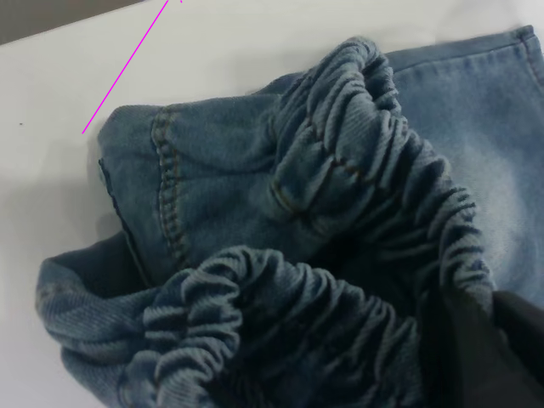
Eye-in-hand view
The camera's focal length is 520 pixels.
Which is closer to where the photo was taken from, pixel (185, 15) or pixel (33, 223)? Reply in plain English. The nearer one is pixel (33, 223).
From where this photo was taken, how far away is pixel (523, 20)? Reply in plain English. 41.3 cm or so.
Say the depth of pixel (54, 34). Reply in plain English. 26.2 cm from the camera.
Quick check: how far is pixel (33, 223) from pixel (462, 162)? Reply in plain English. That's roughly 25.4 cm.
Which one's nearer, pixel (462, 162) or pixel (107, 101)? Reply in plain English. Pixel (107, 101).
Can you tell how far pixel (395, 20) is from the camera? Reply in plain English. Roughly 35.6 cm from the viewpoint.
